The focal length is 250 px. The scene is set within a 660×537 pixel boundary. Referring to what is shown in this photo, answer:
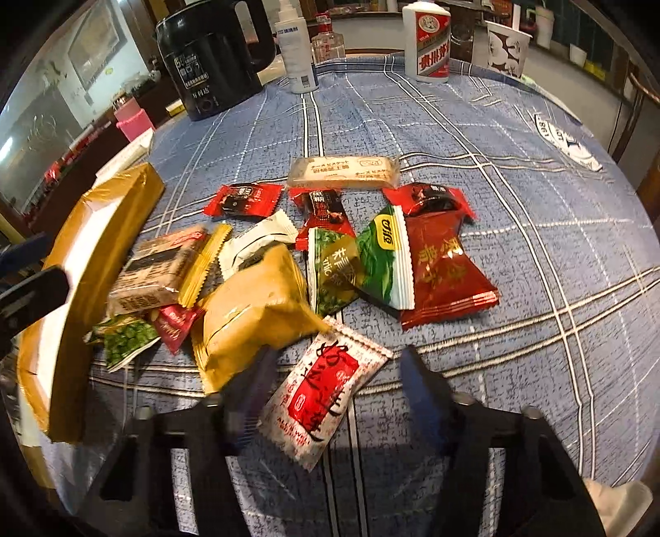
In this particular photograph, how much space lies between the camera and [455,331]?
126 mm

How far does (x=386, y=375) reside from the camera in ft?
0.40

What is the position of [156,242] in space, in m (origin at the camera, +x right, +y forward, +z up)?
(-0.149, 0.170, 0.034)

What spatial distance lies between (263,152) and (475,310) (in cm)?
24.4

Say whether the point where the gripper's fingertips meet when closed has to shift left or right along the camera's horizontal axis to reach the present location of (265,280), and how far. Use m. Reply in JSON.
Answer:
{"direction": "left", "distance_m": 0.036}

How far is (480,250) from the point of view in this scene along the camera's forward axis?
14.9cm

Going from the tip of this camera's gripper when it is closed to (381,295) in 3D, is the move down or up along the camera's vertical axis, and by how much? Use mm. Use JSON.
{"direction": "up", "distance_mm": 31}

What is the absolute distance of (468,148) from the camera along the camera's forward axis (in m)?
0.20

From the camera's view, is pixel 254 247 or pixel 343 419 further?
pixel 254 247

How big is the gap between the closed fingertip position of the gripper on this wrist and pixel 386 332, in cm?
2.8

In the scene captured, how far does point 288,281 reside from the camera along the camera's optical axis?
124 mm

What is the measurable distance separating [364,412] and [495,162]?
240 millimetres

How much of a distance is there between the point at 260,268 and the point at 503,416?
0.421 ft

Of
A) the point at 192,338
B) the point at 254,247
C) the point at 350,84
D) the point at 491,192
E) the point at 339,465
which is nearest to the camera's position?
the point at 339,465

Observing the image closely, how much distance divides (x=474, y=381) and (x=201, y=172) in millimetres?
316

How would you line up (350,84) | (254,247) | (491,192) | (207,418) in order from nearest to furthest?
(207,418) < (254,247) < (491,192) < (350,84)

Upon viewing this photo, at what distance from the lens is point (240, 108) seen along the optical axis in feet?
1.08

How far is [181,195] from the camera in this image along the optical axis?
22.7 centimetres

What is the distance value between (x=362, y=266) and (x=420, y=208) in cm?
6.6

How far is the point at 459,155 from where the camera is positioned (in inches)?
7.74

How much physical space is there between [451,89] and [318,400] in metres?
0.44

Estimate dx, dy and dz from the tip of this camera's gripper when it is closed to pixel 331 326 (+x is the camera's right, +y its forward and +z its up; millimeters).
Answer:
(-4, 3, 14)

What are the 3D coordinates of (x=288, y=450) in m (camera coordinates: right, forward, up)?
(-0.023, 0.105, -0.082)

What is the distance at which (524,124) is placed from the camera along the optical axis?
225mm

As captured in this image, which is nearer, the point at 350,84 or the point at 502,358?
the point at 502,358

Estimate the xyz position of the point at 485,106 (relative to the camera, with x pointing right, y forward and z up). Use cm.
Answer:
(21.2, 24.9, 25.2)
